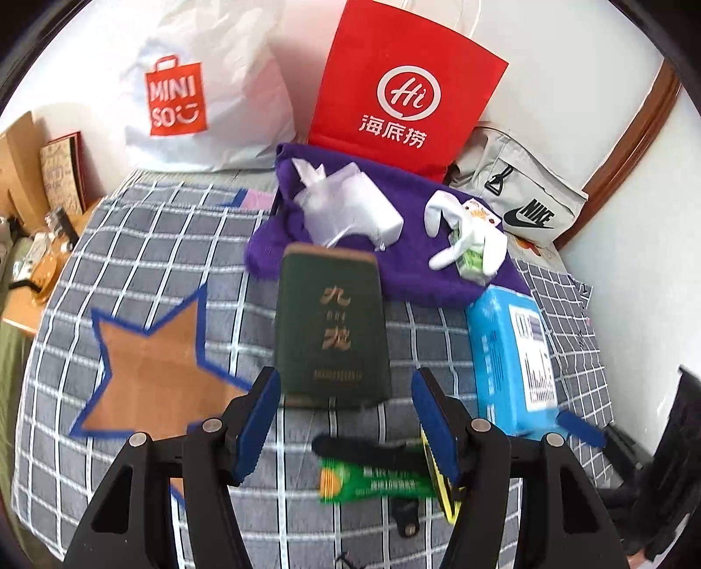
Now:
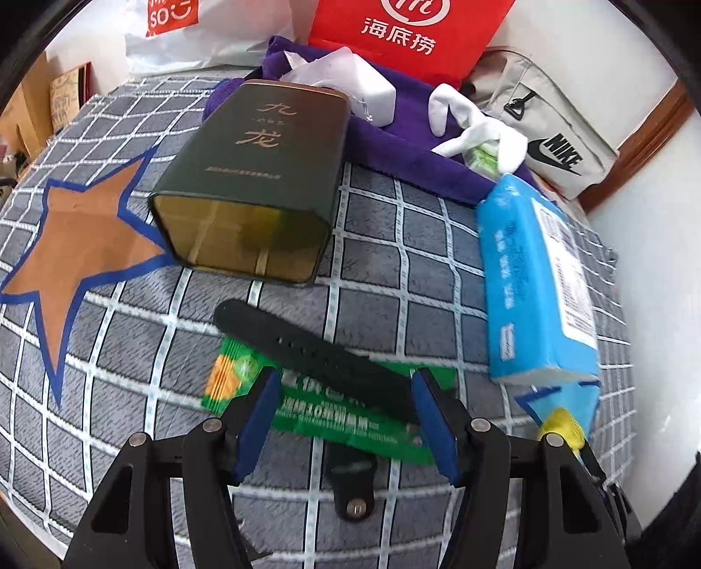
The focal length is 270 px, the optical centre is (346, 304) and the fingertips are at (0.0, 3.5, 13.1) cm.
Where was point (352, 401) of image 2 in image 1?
[402, 473]
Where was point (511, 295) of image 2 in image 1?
[492, 385]
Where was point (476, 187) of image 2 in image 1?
[467, 297]
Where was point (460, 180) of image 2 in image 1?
[454, 297]
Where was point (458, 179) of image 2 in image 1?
[453, 296]
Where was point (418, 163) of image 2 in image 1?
[424, 292]
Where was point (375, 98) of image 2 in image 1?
[388, 231]
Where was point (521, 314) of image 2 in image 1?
[499, 399]
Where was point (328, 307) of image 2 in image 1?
[379, 420]
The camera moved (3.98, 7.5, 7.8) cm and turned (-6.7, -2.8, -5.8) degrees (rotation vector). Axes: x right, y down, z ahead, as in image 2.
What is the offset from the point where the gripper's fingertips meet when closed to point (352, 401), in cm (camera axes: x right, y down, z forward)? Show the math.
Same point in image 1: (402, 473)
Lens distortion: too large to triangulate
Estimated depth ≈ 12.6 cm
Right of the camera ≈ 0.3 cm
Down from the camera ≈ 4.8 cm
Offset = (right, down, depth) - fingertips = (0.3, 4.8, 12.6) - (0.0, 3.5, 13.1) = (0.3, 1.3, -0.5) cm
Would closing now pinch that exact spot? maybe
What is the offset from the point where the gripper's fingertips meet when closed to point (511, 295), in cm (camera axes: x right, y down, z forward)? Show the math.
Same point in image 1: (492, 385)
Lens distortion: too large to triangulate
Estimated depth ≈ 15.6 cm
Right of the camera ≈ 11.0 cm
Down from the camera ≈ -0.6 cm
Offset = (right, down, depth) - fingertips = (11.0, -0.6, 15.6) - (0.0, 3.5, 13.1) = (11.0, -4.1, 2.5) cm
Would closing now pinch that exact spot? no
